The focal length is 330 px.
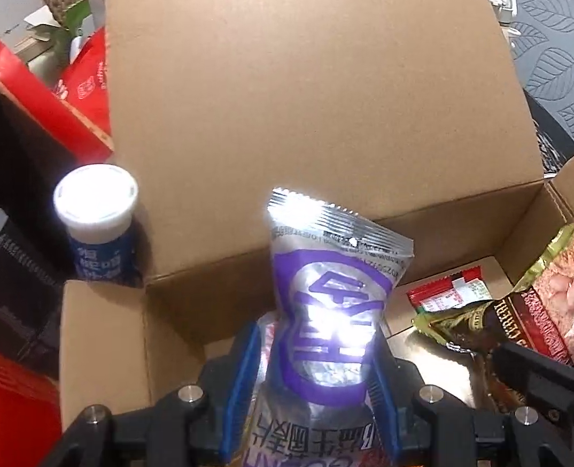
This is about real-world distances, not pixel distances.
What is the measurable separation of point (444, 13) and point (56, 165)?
218mm

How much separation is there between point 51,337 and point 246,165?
155 mm

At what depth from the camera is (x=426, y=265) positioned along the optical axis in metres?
0.197

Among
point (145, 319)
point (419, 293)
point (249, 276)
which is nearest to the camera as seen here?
point (145, 319)

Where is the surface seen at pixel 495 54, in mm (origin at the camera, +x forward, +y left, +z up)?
(145, -122, 109)

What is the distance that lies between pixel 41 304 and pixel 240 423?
145 mm

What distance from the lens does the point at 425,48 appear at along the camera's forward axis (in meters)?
0.141

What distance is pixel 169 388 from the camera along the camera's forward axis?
0.127 meters

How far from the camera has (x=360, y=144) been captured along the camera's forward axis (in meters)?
0.142

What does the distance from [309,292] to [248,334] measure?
0.080 feet

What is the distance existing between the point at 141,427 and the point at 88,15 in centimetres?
41.8

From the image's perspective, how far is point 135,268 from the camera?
0.133 metres

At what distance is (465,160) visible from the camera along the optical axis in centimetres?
14.8

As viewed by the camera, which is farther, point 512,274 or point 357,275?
point 512,274

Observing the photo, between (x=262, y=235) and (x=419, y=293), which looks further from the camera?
(x=419, y=293)

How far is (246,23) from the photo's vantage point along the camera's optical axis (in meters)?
0.132

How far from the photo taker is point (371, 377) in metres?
0.089

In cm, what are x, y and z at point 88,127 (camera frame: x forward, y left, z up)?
(12.6, 9.2, 4.9)

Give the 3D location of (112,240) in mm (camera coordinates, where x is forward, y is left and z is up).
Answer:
(112, 66, -2)

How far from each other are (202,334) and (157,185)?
99 mm

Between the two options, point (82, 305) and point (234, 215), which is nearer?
point (82, 305)

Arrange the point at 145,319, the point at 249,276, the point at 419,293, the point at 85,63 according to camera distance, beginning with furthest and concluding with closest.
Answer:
the point at 85,63 → the point at 419,293 → the point at 249,276 → the point at 145,319

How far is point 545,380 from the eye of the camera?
80mm
